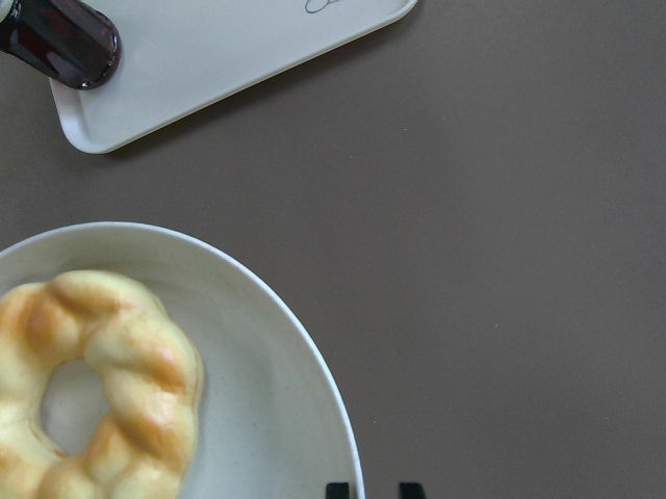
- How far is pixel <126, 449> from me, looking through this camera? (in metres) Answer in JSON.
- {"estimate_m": 0.171}
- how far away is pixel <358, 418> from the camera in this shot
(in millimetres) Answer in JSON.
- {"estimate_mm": 337}
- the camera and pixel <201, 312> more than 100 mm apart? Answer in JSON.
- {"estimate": true}
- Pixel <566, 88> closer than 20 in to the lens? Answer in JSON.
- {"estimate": true}
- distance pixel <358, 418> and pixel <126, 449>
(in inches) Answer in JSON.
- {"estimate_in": 7.7}
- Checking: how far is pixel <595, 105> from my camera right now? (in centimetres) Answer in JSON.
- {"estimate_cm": 30.9}
